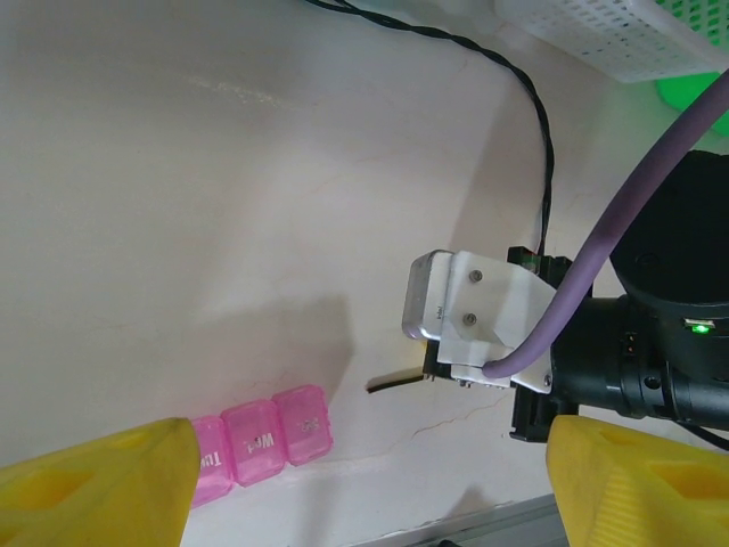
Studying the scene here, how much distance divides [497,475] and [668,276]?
0.262 m

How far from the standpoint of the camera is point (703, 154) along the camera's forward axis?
0.150 meters

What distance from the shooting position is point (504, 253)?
36.3cm

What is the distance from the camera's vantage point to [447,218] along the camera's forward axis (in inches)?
13.19

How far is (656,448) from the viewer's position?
2.93 inches

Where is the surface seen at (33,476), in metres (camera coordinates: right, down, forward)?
(-0.052, 0.032, 0.070)

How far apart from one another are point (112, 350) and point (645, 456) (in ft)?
0.750

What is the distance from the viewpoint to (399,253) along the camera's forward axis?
311 millimetres

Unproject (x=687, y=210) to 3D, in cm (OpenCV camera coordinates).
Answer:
(10.4, -2.0, 14.3)

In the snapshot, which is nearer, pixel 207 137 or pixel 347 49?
pixel 207 137

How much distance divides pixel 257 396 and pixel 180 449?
0.576ft

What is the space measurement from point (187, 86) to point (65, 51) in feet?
0.187

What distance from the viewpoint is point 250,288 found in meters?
0.258

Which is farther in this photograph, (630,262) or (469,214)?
(469,214)

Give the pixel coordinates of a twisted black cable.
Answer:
(539, 109)

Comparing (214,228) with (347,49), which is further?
(347,49)

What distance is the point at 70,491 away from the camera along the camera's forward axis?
72 millimetres

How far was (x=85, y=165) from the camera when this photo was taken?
220mm
